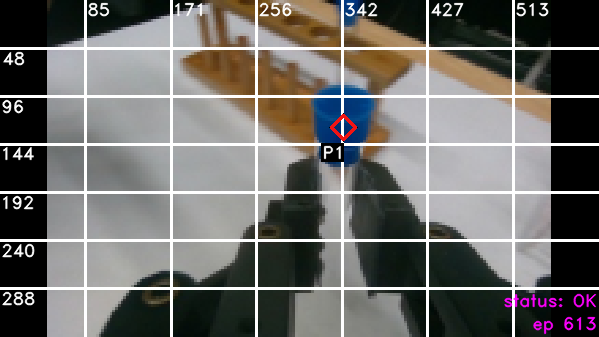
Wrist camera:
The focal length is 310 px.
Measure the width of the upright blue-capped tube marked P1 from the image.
0.5 inches
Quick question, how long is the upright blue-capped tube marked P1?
0.7 inches
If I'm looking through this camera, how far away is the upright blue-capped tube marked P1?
2.4 inches
